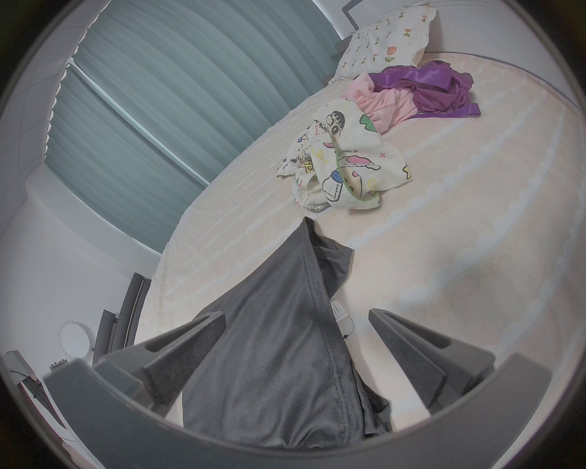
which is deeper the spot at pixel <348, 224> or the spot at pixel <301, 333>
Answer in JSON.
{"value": "spot at pixel <348, 224>"}

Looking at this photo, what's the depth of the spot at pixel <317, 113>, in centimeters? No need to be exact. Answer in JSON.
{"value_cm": 22}

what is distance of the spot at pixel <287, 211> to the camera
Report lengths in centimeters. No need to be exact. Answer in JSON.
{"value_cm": 28}

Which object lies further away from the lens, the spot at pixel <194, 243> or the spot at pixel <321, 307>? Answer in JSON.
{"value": "spot at pixel <194, 243>"}

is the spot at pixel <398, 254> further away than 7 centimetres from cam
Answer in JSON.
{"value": true}

